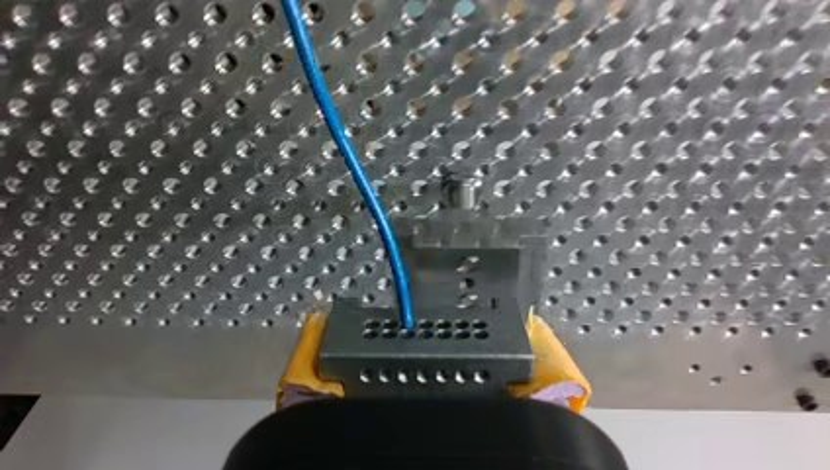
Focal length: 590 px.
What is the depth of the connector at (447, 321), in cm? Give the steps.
Real span ≈ 4.0 cm
Endpoints: (325, 321), (523, 321)
Apparent span = 523 - 325 = 198 px
Depth = focal length × real span / apparent span = 590 × 4.0 / 198 = 11.9 cm
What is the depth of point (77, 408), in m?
0.89
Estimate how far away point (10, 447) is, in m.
0.84
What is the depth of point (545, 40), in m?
0.24
